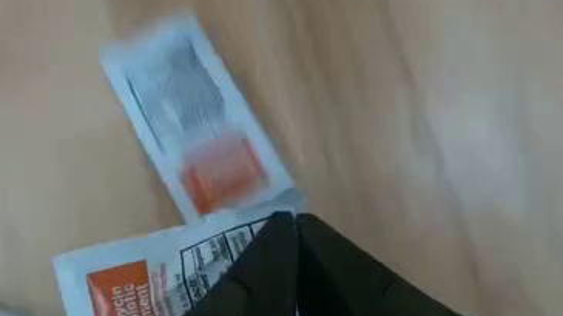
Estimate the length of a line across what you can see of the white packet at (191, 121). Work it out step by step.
Actual size ~ 3.0 cm
Endpoints: (145, 147), (239, 94)
Size in the image = sqrt((239 - 145)**2 + (147 - 94)**2) = 108 px
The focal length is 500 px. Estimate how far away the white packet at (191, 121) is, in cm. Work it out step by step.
Depth = focal length * actual size / size in the image = 500 * 3.0 / 108 = 13.9 cm
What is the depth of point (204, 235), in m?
0.119
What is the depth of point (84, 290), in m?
0.121
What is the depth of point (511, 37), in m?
0.133
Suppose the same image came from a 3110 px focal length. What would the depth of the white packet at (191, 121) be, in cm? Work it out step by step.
Depth = focal length * actual size / size in the image = 3110 * 3.0 / 108 = 86.4 cm
